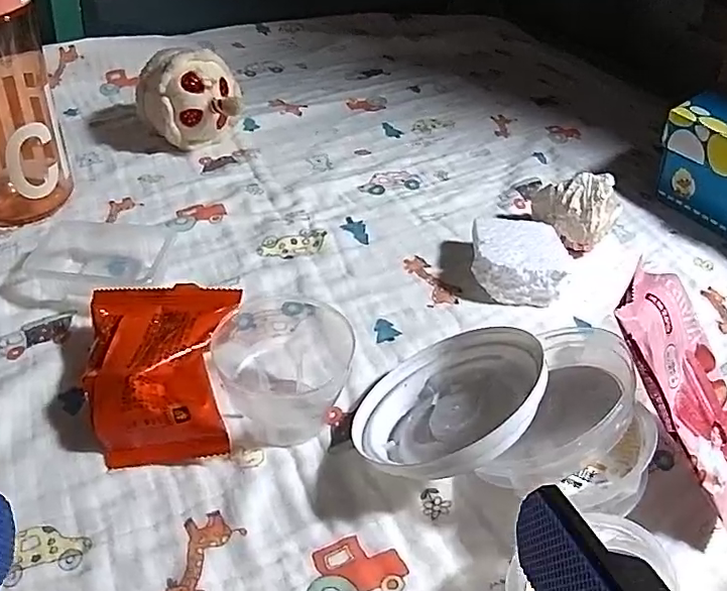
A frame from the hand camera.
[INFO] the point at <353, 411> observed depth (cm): 31.0
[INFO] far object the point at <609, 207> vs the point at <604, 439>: point at <609, 207>
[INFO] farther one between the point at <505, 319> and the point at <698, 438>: point at <505, 319>
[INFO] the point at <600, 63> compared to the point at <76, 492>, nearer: point at <76, 492>
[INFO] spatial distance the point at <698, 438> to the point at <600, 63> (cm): 69.0
